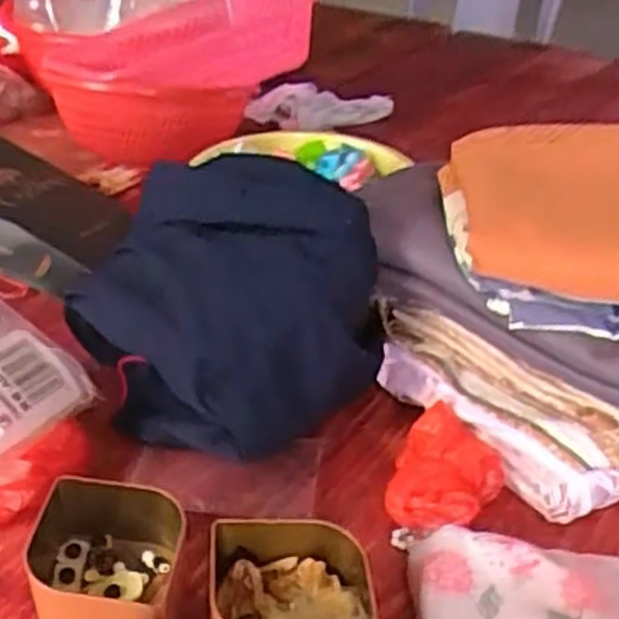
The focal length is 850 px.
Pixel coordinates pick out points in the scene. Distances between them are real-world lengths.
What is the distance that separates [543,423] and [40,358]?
1.224ft

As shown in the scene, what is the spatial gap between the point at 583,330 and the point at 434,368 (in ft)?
0.40

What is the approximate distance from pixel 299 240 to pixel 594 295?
0.21m

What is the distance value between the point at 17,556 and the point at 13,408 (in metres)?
0.11

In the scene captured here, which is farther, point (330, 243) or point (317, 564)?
point (330, 243)

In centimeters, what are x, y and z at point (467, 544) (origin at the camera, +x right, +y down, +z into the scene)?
(10.6, 15.9, 56.4)

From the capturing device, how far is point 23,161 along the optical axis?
0.90 meters

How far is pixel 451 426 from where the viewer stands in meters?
0.65

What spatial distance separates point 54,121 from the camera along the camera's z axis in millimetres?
1200

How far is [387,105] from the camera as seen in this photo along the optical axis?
130.3 cm

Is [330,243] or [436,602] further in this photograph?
[330,243]

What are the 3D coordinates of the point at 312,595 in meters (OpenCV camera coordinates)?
(0.002, 0.186, 0.530)

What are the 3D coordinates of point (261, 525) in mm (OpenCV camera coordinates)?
(-31, 140, 533)

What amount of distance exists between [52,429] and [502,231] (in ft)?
1.17

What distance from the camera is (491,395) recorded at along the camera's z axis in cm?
65.3

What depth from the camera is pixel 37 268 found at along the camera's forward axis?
2.819ft

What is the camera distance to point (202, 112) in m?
0.99

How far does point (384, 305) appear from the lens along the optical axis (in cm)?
73.8

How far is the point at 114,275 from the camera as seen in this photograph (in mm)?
676

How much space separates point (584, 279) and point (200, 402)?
0.28 metres
